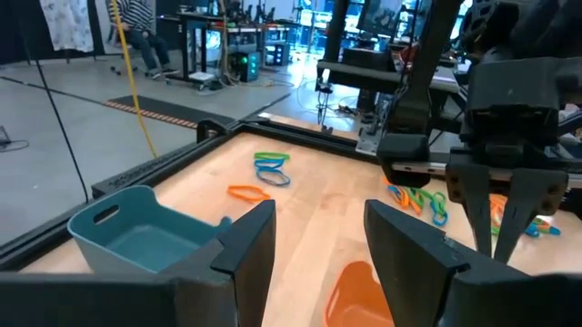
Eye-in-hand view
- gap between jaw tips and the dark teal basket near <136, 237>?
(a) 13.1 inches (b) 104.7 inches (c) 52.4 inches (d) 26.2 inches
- (a)
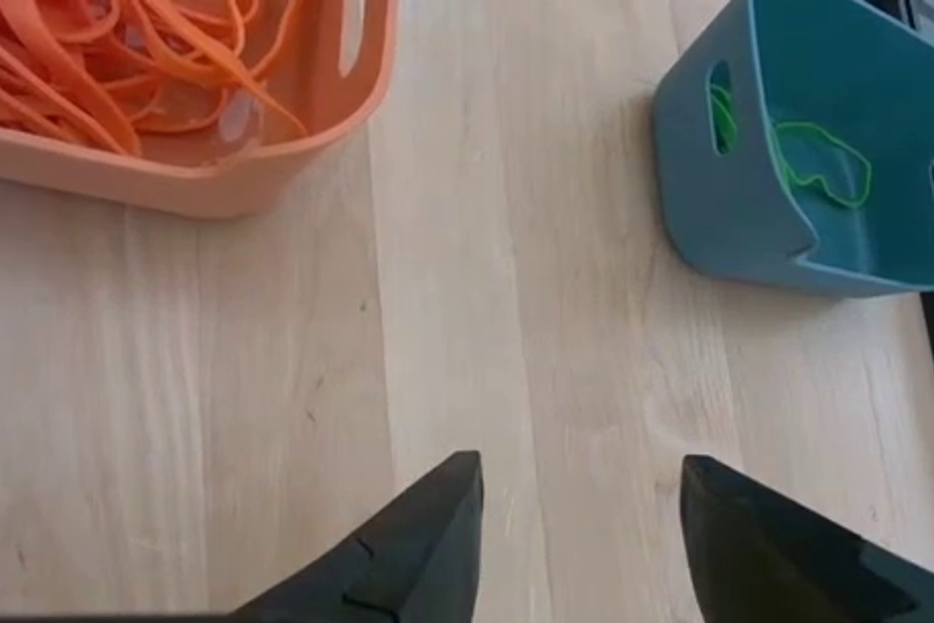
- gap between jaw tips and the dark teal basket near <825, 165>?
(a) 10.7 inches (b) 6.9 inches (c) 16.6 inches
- (a)
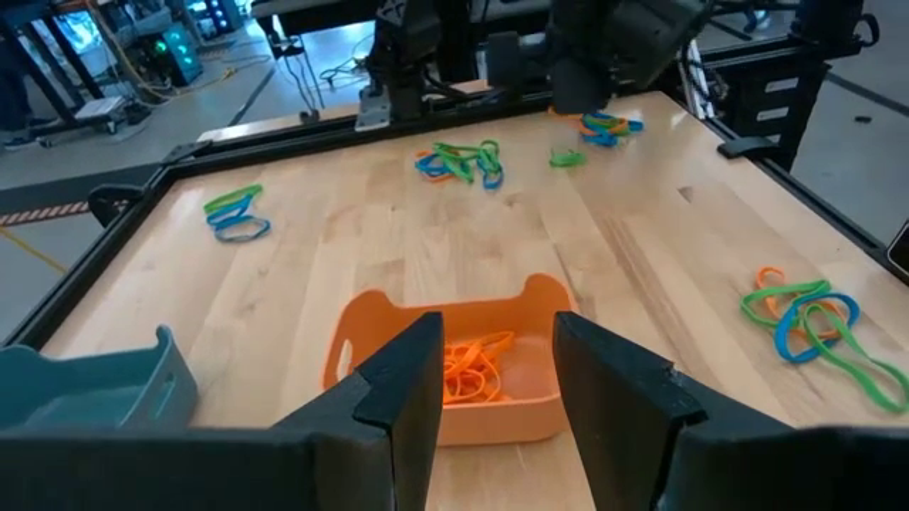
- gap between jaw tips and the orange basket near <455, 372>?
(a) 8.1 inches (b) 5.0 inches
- (a)
